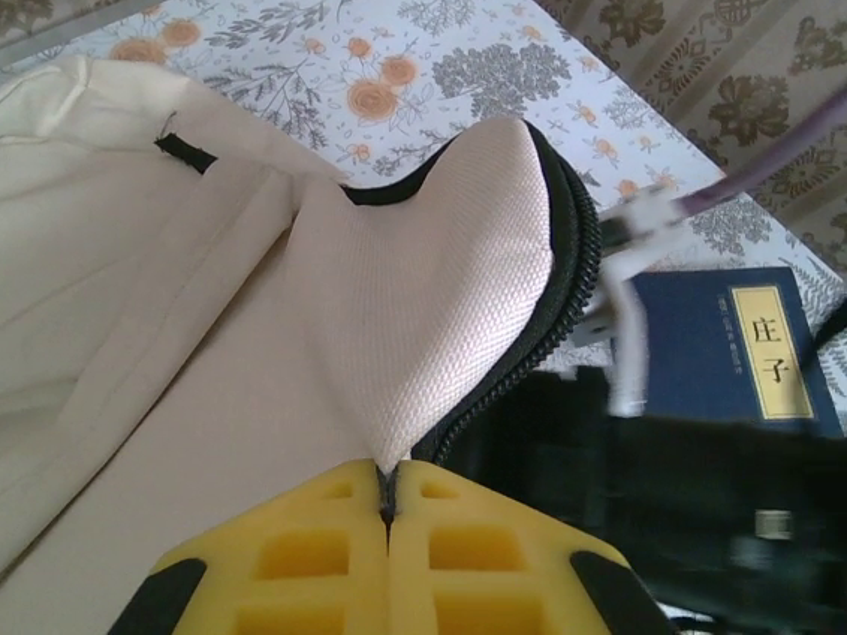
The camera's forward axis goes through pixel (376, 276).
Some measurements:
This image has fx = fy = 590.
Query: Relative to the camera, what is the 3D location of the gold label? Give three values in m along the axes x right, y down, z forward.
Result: (0.270, 0.075, 0.384)
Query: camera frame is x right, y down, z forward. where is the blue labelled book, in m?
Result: (0.244, 0.038, 0.402)
